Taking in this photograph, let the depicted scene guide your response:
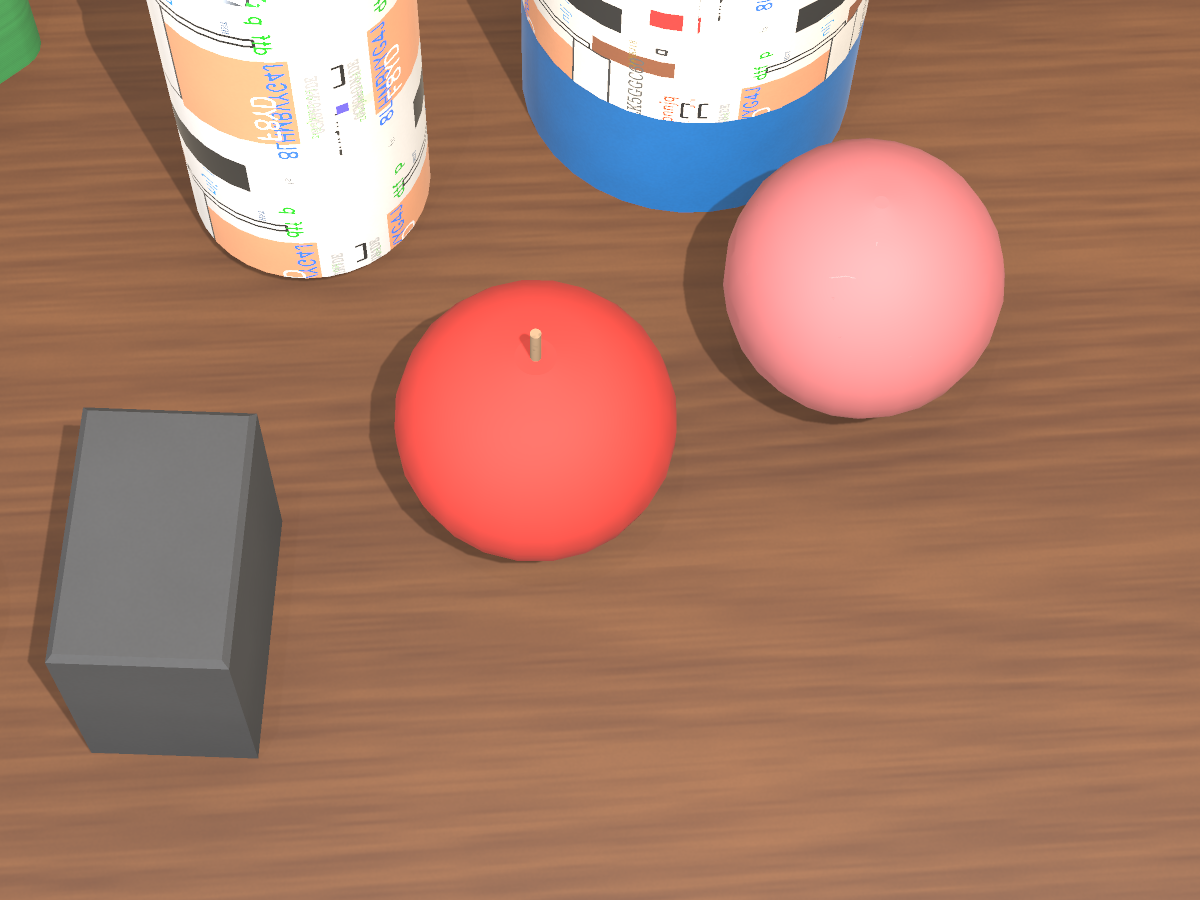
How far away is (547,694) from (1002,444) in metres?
0.13

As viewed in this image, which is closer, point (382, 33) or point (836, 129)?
point (382, 33)

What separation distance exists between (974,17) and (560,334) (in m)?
0.19

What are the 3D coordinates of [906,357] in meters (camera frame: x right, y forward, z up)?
(0.070, 0.523, 0.021)

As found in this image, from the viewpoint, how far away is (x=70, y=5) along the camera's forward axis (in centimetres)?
62.2

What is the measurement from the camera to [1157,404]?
0.57 m

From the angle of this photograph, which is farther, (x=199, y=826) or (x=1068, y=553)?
(x=1068, y=553)

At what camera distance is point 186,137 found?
0.55 meters

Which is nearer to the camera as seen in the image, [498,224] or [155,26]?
[155,26]

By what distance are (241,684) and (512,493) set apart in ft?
0.23

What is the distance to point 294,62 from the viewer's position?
498 millimetres

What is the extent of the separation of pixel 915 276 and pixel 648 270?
0.09 m

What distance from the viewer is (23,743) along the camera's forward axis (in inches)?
20.71

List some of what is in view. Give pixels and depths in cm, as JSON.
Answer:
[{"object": "block", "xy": [167, 583], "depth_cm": 48.2}]

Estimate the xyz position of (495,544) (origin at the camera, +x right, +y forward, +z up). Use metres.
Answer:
(-0.024, 0.520, -0.021)

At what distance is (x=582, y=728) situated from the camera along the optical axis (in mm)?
531

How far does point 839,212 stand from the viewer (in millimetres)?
519

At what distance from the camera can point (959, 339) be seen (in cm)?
52.6
